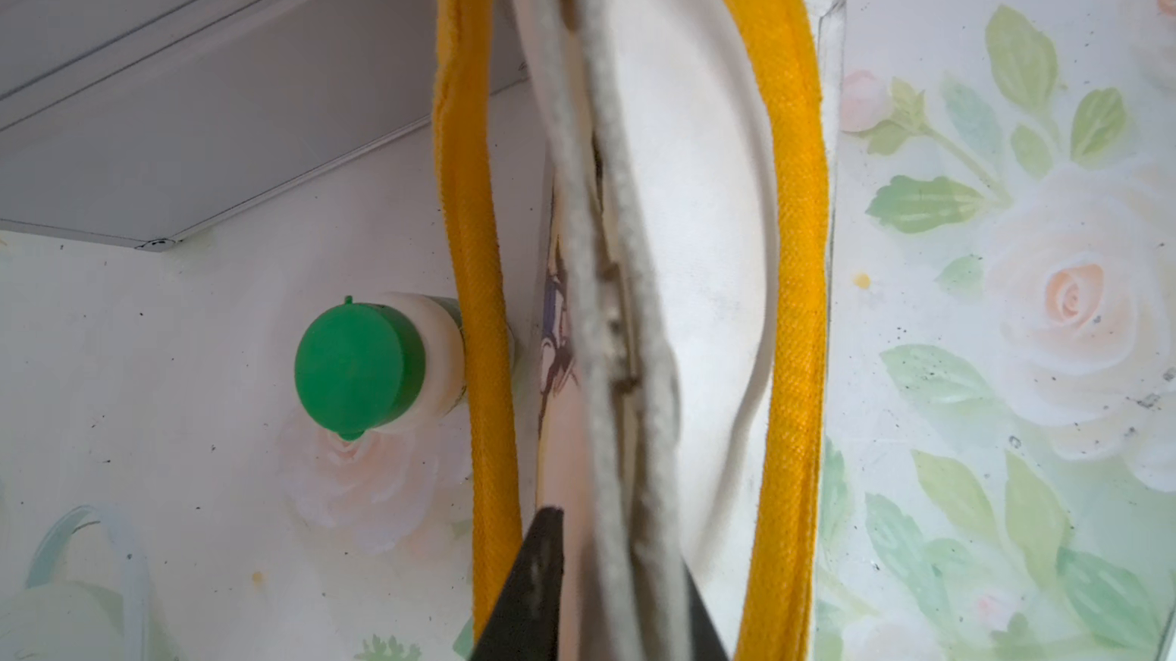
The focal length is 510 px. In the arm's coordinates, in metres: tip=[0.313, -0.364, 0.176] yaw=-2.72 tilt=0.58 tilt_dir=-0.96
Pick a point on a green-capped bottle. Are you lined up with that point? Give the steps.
Green-capped bottle: at (355, 365)
Going straight down, the gripper lands at: (643, 404)
Error right in the picture ≈ -0.091 m
Error up in the picture ≈ 0.025 m
Picture right, in the arm's axes = (cos(yaw), sin(yaw)) = (cos(-2.72), sin(-2.72)) = (-0.912, -0.409)
Picture up, in the arm's axes = (-sin(yaw), cos(yaw)) = (0.409, -0.912)
Move = error right * picture right + error up * picture up = -0.091 * (-0.912, -0.409) + 0.025 * (0.409, -0.912) = (0.093, 0.014) m
New position = tip + move = (0.313, -0.364) + (0.093, 0.014) = (0.406, -0.350) m
Distance to move = sqrt(0.093^2 + 0.014^2) = 0.094 m
Lined up (within 0.02 m)? 0.094 >= 0.02, so no
